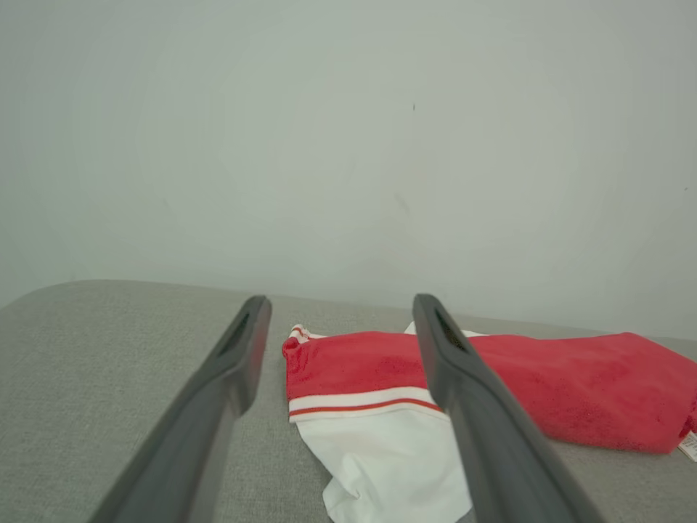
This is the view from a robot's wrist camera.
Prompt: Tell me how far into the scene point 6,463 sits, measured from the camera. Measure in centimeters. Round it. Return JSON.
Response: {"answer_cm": 20}

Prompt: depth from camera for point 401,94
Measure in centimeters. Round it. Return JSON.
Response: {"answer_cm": 58}

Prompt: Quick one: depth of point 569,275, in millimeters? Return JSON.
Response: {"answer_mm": 761}

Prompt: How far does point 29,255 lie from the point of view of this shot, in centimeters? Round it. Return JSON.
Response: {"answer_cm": 65}

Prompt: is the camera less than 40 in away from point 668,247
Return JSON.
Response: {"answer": true}

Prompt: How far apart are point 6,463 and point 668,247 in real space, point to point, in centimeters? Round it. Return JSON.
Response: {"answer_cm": 104}

